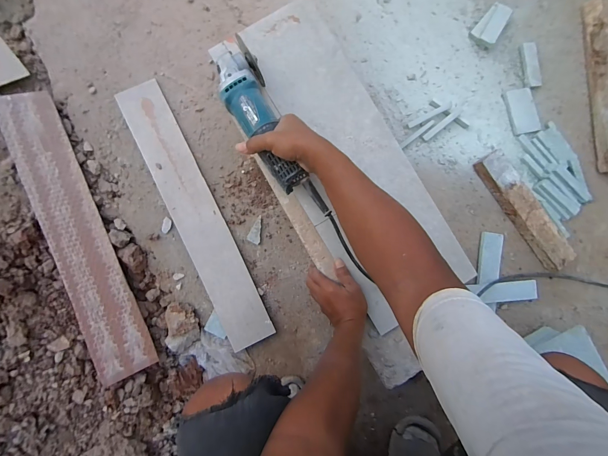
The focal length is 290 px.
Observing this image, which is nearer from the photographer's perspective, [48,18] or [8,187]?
[8,187]

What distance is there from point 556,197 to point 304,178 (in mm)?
572

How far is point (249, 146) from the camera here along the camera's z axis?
44.2 centimetres

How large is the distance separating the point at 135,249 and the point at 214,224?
173 mm

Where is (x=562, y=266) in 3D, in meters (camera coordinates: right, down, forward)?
(0.536, 0.079, 0.607)

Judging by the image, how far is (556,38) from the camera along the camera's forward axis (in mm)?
672

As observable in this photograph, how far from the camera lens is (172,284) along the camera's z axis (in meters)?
0.631

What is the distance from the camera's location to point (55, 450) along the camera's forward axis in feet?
1.648

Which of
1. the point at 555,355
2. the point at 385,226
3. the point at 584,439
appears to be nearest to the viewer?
the point at 584,439

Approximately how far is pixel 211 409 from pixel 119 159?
0.554 meters

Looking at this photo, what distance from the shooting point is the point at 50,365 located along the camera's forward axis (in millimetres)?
541

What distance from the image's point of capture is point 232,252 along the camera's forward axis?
2.022ft

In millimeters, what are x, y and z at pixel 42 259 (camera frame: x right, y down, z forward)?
(-518, 63, 577)

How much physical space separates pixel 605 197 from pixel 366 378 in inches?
26.07

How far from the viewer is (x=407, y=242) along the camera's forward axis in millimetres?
318

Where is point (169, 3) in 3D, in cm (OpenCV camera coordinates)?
(-29.5, -49.3, 64.0)

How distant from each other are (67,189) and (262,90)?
0.439 m

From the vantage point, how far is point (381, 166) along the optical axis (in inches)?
20.73

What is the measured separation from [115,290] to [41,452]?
0.279m

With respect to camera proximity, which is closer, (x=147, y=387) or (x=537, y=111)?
(x=147, y=387)

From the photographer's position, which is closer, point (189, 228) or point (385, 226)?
point (385, 226)

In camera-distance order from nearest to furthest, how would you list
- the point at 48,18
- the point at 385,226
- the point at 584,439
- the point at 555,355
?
the point at 584,439
the point at 385,226
the point at 555,355
the point at 48,18

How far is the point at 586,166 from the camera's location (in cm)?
66.1
